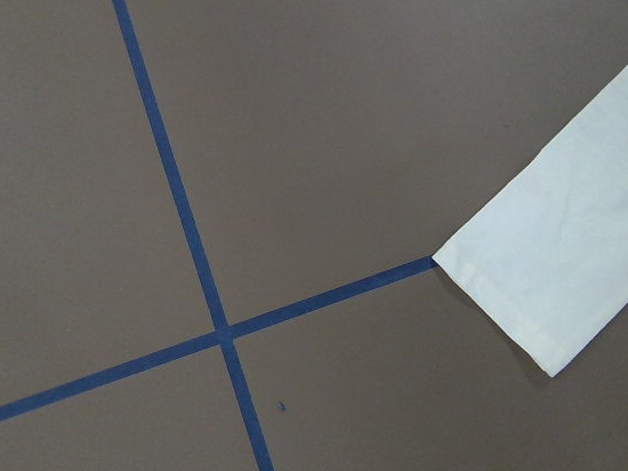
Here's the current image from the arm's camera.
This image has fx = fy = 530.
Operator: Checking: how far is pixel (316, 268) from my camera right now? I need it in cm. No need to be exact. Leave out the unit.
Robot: 40
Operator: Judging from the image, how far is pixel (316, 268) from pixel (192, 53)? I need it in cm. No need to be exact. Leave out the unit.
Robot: 20
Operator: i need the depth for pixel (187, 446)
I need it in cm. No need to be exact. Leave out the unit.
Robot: 37
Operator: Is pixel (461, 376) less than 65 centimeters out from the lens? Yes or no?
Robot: yes
